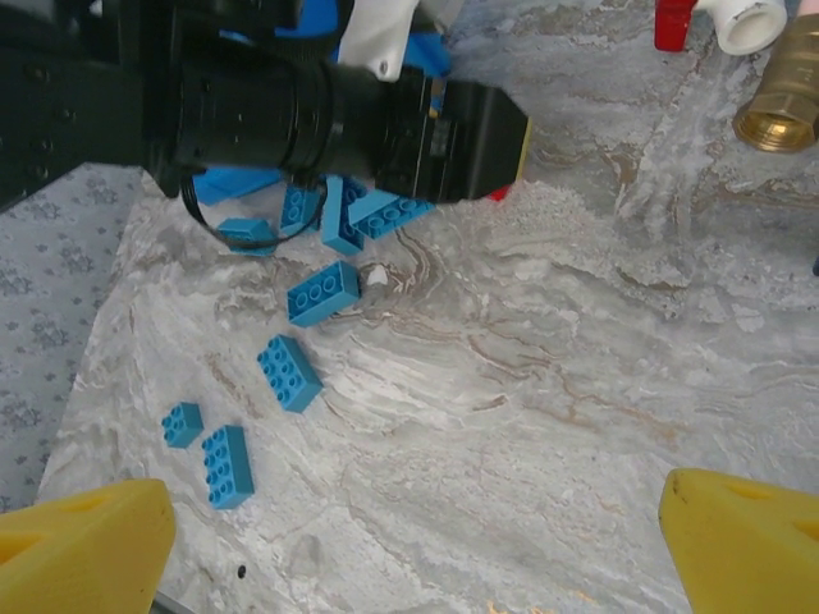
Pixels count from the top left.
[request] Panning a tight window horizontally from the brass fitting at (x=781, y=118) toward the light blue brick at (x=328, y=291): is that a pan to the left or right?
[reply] left
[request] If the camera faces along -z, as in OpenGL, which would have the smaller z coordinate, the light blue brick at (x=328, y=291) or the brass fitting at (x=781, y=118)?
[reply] the light blue brick
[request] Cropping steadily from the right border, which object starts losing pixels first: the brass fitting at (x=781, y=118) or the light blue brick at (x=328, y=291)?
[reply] the brass fitting
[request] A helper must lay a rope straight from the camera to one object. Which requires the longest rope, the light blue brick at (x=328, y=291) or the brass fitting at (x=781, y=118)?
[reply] the light blue brick
